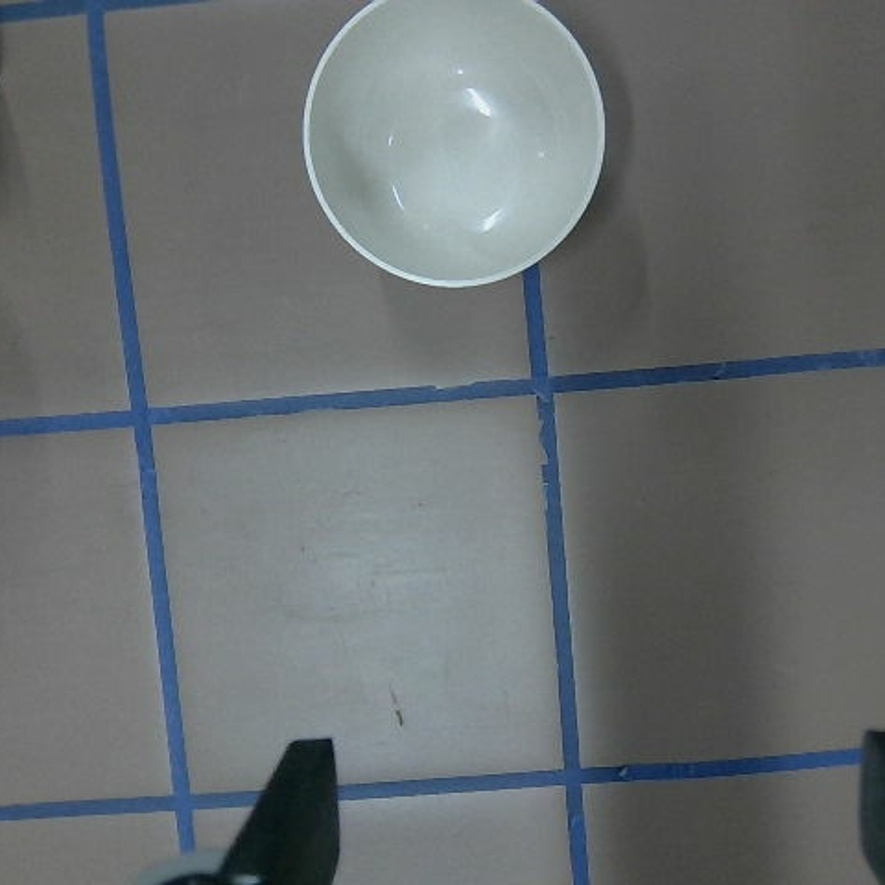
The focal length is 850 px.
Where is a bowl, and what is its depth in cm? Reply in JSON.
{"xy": [454, 111], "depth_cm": 48.9}
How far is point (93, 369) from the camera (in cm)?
50.8
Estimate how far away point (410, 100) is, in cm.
48.2
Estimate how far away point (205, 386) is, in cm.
50.8
